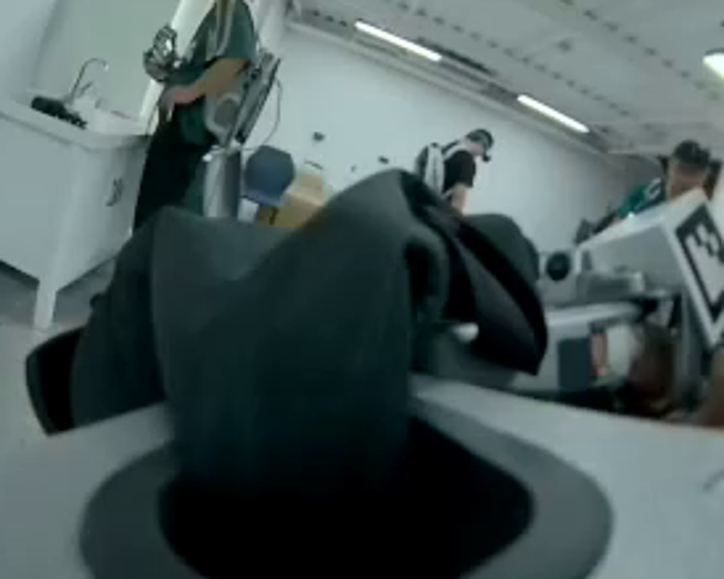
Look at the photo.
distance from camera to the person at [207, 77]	1252 mm
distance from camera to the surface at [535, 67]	4571 mm
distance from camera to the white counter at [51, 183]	1141 mm
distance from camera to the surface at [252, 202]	3466 mm
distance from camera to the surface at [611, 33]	2921 mm
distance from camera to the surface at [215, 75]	1253 mm
